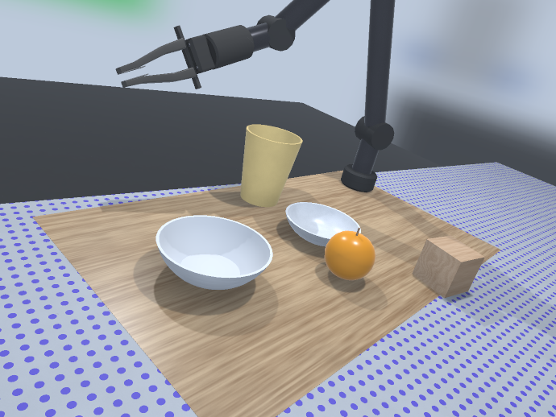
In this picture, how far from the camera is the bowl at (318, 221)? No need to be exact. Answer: 662 millimeters
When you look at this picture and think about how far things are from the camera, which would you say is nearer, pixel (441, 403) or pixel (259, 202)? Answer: pixel (441, 403)
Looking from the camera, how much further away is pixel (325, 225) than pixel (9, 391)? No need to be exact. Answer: 351 millimeters
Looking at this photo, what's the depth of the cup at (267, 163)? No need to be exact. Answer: 639 millimeters
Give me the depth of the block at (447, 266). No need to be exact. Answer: 552 millimeters
